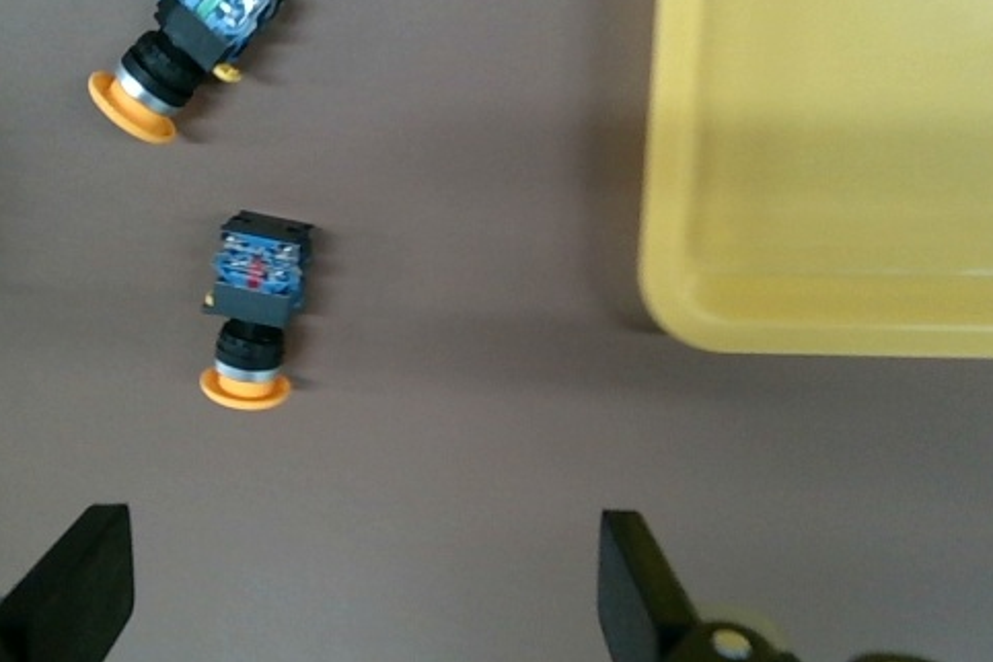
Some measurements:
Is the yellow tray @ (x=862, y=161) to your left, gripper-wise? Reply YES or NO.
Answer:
NO
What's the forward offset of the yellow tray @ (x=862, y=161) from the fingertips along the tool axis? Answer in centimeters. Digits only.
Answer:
15.9
